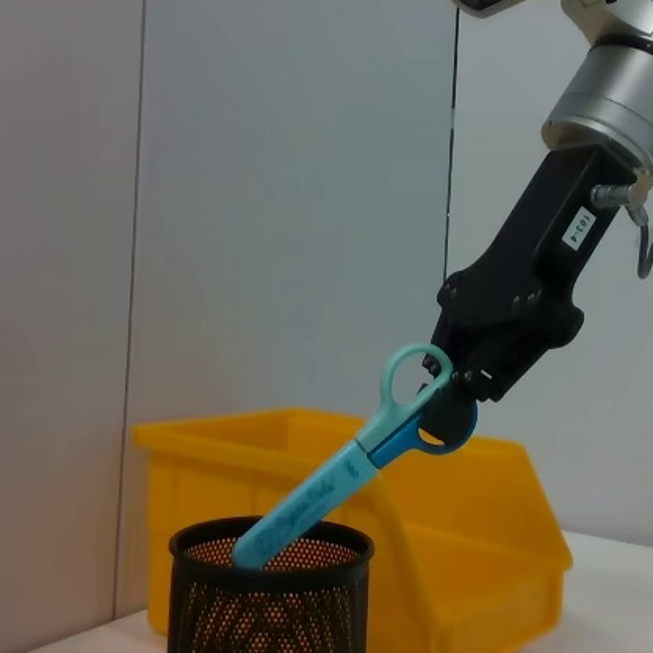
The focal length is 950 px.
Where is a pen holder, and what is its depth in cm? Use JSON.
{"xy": [299, 605], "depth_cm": 35.3}
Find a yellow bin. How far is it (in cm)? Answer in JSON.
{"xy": [470, 566], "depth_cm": 56.0}
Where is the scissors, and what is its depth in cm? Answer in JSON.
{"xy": [390, 434], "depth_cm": 39.5}
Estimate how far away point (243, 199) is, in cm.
66.7
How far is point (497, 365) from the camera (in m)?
0.397
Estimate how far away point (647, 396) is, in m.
0.836
